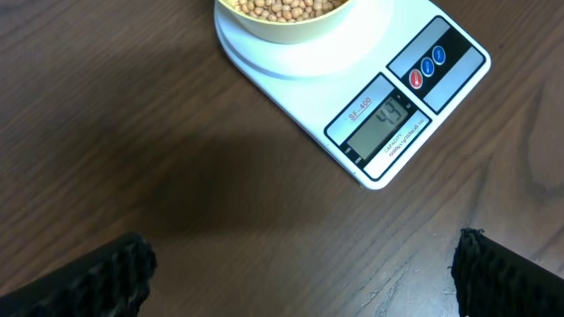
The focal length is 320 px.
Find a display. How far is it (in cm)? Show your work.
Position in the image: (380, 124)
Endpoints: (356, 151), (400, 105)
Size in pixels = sqrt((400 - 356)**2 + (151 - 105)**2) = 64 px
Physical size ~ 5.1 cm
Depth = focal length * physical size / size in pixels = 320 * 5.1 / 64 = 25.5 cm
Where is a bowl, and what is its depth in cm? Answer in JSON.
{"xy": [319, 24], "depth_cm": 20.3}
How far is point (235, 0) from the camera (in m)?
0.23
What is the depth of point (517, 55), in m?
0.28
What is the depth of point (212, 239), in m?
0.24
